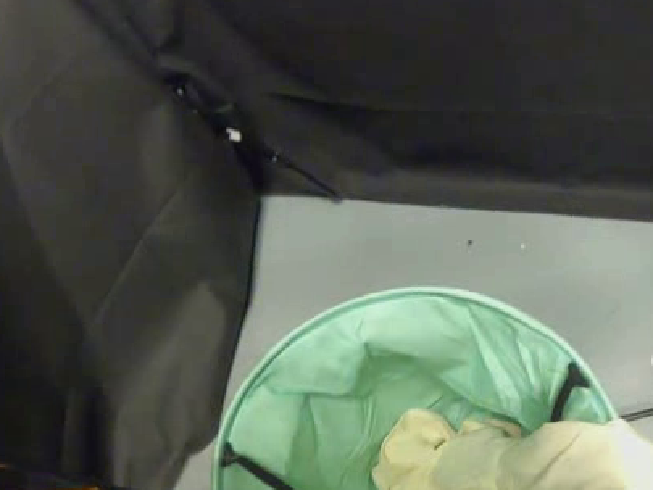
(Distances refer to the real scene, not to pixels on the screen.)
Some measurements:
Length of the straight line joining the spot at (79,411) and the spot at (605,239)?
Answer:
Somewhere around 112.5cm.
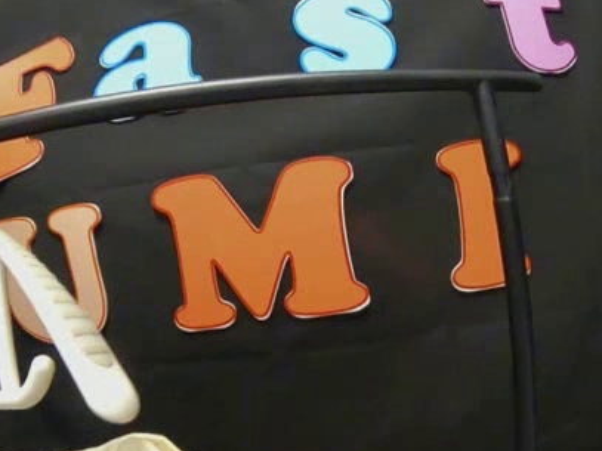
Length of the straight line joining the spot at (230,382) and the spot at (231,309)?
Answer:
Somewhere around 16.1cm.
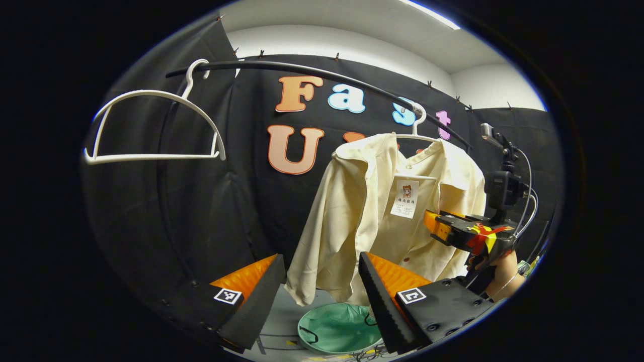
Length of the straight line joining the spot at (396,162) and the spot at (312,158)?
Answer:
Somewhere around 61.0cm.
